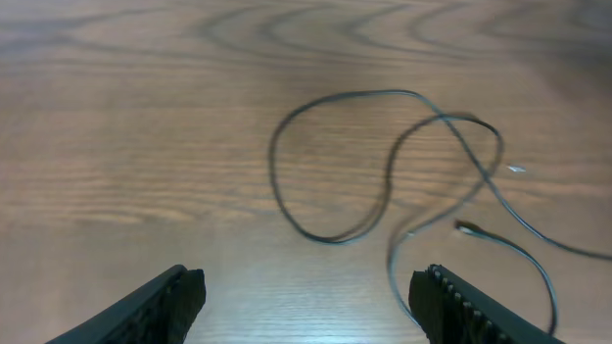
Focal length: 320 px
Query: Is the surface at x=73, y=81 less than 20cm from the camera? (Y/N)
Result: N
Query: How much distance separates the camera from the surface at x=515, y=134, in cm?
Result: 41.7cm or so.
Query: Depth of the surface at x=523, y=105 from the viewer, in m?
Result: 0.426m, roughly.
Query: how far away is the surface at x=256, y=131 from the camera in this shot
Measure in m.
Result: About 0.406m.
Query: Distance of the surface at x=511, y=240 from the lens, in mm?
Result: Somewhere near 391mm.
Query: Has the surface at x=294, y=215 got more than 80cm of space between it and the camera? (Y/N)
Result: N
